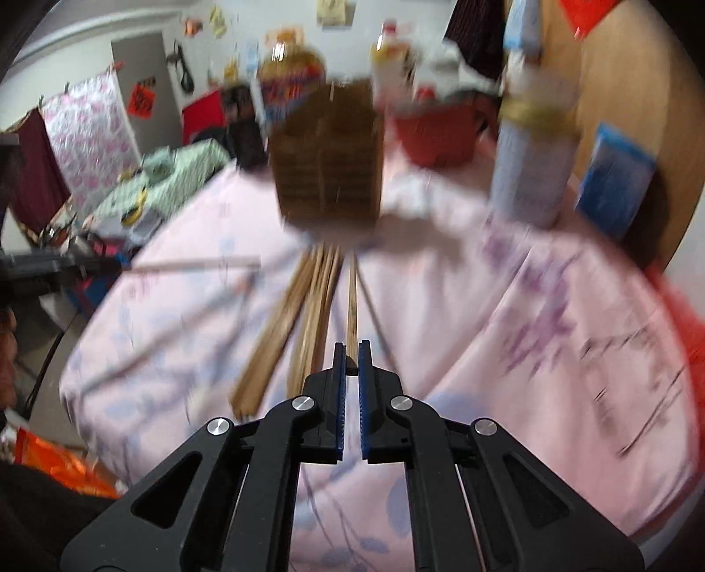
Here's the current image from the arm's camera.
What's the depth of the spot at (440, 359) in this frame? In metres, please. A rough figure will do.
0.22 m

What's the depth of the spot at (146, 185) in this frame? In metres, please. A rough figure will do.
1.40 m

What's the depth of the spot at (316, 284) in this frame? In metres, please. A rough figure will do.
0.30 m

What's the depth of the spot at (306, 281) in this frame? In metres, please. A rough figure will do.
0.30 m

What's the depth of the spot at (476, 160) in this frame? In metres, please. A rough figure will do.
0.47 m

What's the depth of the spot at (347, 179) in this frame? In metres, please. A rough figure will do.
0.33 m

